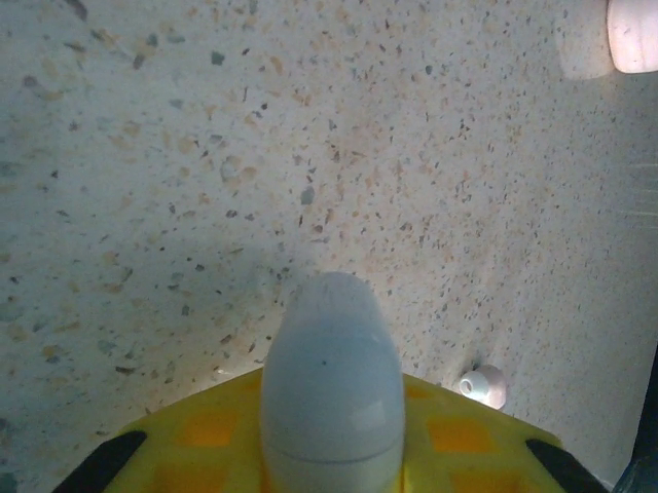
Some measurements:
For my depth test, please say which of the point at (582, 204) and the white case @ (332, 381) is the farther object. Tell me briefly.
Probably the point at (582, 204).

For my depth test, please say which of the point at (434, 48) and the point at (483, 444) is the farther object. Tell me briefly.
Probably the point at (434, 48).

For my depth test, please say which of the point at (27, 273) and the point at (483, 289) is the farther object. Tell me briefly.
Probably the point at (483, 289).

For my depth test, please say which of the point at (258, 257) and the point at (451, 385) is the farther object. Tell me briefly.
Probably the point at (451, 385).

